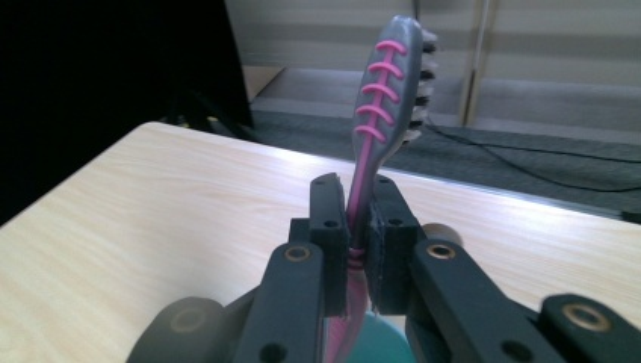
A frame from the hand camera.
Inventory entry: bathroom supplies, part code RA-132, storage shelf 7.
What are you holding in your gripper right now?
A grey and pink toothbrush
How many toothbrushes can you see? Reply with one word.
One
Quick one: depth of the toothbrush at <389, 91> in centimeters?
8.1 cm
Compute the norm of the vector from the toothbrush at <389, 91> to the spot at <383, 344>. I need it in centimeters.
16.0 cm
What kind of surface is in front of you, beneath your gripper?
It is a table with a light wood-grain top.
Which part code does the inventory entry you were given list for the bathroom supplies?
The part code listed is RA-132.
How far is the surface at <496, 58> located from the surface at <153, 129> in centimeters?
120.4 cm
